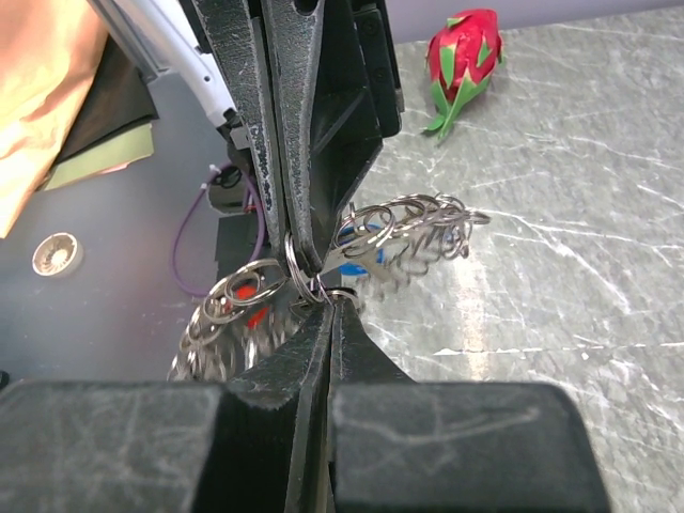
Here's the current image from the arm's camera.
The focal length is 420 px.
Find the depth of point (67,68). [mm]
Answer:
689 millimetres, roughly.
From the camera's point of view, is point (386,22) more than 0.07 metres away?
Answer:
yes
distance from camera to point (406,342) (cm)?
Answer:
Around 46.3 centimetres.
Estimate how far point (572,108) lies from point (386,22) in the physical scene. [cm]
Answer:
About 52.1 centimetres, straight-line.
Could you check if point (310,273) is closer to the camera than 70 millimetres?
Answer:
no
